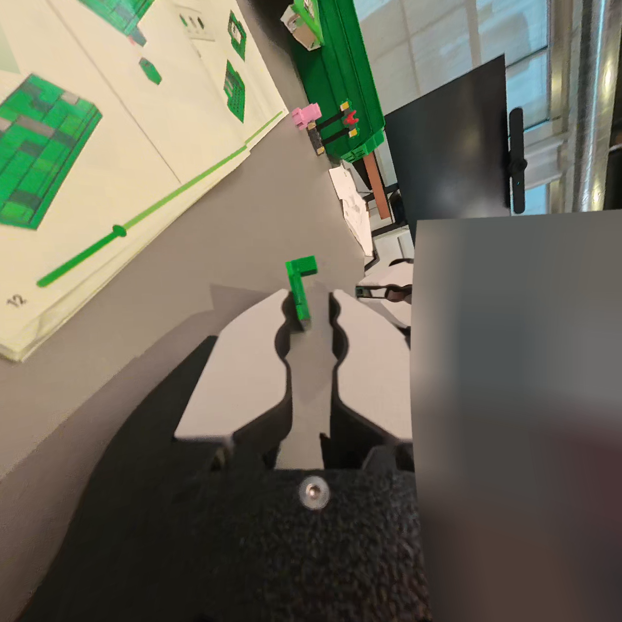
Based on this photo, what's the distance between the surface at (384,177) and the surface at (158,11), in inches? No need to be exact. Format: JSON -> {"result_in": 168}
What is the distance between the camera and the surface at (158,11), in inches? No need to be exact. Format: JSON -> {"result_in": 5}
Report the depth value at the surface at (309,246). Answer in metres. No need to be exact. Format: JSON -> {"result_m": 0.30}
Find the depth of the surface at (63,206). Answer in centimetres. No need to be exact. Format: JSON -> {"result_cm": 8}
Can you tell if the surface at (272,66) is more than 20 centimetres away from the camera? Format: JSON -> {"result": true}
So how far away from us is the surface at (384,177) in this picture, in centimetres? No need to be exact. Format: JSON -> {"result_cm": 382}
